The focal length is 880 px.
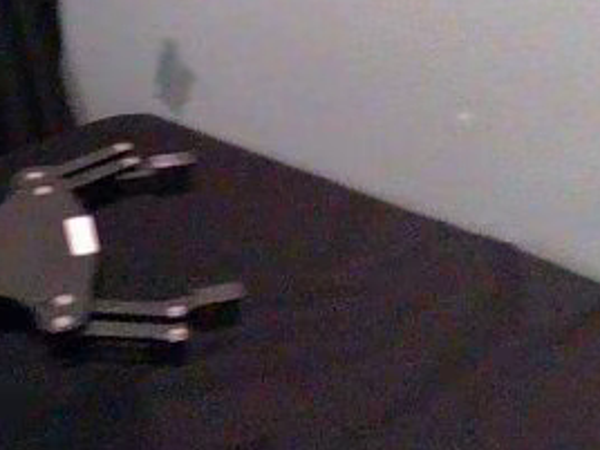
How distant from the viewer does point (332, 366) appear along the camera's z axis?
1.535 ft

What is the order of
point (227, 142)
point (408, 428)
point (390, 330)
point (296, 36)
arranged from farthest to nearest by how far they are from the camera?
point (227, 142)
point (296, 36)
point (390, 330)
point (408, 428)

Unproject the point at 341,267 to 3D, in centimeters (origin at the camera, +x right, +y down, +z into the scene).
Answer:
(2.4, 2.7, 55.5)

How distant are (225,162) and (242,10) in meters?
0.123

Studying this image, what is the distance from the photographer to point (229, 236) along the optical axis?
610mm

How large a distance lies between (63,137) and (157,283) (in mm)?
310

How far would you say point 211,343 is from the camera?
499 mm

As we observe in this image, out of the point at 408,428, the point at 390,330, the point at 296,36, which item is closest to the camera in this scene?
the point at 408,428

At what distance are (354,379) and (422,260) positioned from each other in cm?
12.0

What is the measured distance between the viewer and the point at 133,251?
1.986 ft

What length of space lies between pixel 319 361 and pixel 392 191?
0.191 m

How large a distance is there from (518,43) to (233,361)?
23.5 centimetres

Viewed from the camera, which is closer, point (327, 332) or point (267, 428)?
point (267, 428)

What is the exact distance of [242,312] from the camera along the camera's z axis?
1.721 feet

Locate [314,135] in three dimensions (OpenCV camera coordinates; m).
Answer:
(0.010, -0.068, 0.675)

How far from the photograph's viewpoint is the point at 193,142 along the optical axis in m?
0.767

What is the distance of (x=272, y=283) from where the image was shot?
1.802ft

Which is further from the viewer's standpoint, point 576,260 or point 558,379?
point 576,260

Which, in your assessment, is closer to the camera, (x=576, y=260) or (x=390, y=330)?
(x=390, y=330)

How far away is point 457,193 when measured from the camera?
1.911 feet

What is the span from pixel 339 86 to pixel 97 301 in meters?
0.349

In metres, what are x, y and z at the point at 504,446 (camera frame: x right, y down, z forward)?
(0.090, 0.099, 0.402)

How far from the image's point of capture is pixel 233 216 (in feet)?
2.086
